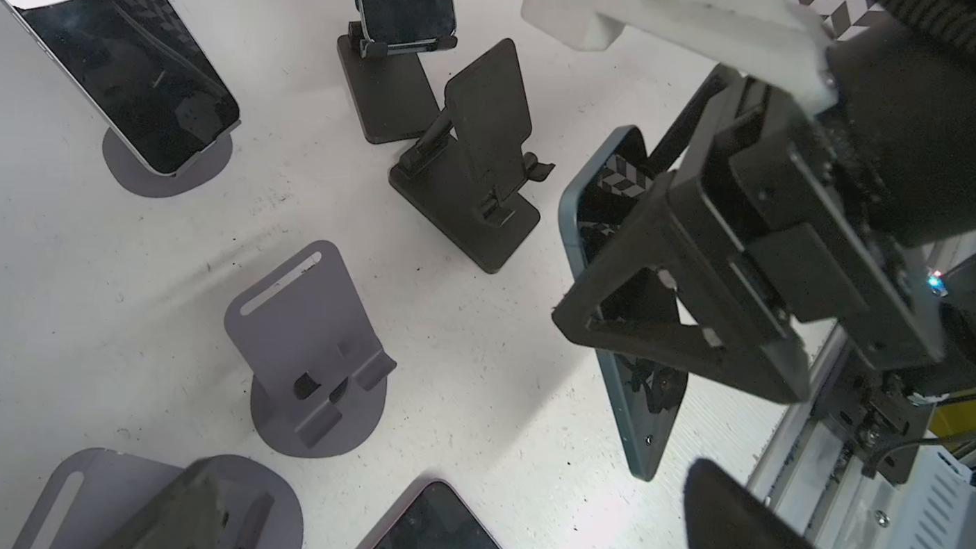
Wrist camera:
end effector lateral offset to the phone stand at pixel (297, 324)	Left by 6.5 cm
the phone stand at pixel (297, 324) distance along gripper axis	11.3 cm
